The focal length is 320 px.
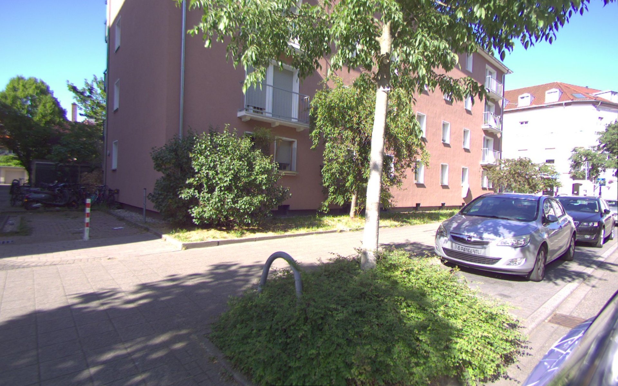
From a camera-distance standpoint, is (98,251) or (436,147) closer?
(98,251)

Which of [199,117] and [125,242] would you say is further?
[199,117]

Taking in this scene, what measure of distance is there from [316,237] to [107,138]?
46.1 ft

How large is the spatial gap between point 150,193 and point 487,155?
26842 mm

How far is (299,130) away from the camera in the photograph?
517 inches

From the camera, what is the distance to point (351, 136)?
41.9ft

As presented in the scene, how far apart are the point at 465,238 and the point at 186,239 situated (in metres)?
5.68

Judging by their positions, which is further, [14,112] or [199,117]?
[14,112]

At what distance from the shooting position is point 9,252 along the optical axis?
590 cm

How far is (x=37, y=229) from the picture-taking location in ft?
28.2

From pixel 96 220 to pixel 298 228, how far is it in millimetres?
6853

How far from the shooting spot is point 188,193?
8028mm

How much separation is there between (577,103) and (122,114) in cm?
4562

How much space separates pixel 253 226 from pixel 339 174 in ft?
15.2

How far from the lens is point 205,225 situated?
901 cm

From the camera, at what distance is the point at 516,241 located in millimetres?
5467

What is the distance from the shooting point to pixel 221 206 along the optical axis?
7780 millimetres

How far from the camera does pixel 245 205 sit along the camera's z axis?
812cm

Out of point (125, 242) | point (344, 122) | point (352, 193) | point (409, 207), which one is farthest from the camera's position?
point (409, 207)

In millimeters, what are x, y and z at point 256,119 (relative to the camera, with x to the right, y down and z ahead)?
(-1795, -2486, 11747)

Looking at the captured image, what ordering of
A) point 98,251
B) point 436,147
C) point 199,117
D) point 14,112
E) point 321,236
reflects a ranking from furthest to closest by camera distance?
point 14,112 → point 436,147 → point 199,117 → point 321,236 → point 98,251

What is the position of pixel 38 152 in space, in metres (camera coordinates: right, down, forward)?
(-31.23, -4.12, 37.46)

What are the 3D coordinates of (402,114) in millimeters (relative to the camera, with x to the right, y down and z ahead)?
(1158, -855, 3774)
